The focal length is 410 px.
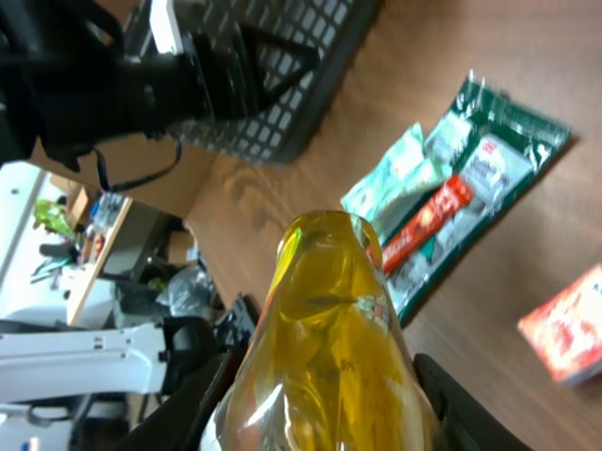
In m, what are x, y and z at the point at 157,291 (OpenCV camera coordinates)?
(-0.854, 0.394, 2.476)

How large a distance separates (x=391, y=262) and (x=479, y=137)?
0.158 meters

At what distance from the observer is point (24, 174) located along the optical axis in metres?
2.366

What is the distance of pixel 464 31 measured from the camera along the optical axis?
477 millimetres

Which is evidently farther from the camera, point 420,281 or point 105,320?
point 105,320

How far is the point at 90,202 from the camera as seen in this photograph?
210.3 cm

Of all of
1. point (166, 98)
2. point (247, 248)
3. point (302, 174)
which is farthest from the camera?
point (247, 248)

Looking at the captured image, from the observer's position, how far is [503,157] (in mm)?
373

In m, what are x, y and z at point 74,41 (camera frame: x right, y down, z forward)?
(-0.149, -0.122, 0.274)

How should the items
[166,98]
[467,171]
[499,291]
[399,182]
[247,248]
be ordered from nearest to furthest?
[166,98] → [499,291] → [467,171] → [399,182] → [247,248]

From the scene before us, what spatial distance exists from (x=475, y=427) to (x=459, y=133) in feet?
1.356

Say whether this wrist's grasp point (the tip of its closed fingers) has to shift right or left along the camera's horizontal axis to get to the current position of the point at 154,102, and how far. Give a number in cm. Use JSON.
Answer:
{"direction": "left", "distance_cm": 11.5}

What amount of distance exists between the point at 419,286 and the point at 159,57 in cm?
31.2

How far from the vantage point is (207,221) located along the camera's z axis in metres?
0.911

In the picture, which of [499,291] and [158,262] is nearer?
[499,291]

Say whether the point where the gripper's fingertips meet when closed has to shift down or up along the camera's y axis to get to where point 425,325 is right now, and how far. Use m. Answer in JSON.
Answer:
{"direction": "down", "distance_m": 0.066}

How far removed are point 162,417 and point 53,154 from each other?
29.8 cm

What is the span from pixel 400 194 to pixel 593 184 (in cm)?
17.2

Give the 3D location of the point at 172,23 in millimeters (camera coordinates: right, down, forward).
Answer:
(-97, -154, 312)

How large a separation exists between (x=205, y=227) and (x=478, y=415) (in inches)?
34.85

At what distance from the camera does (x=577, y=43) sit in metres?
0.362

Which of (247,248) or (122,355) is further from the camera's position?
(247,248)

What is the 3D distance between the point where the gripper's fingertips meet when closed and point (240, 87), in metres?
0.253

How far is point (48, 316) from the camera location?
2556 mm

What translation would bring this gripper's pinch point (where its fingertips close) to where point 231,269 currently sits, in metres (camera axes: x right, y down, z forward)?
(-0.132, 0.048, 0.666)

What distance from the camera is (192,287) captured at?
215.9cm

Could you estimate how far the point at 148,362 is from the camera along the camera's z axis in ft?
1.466
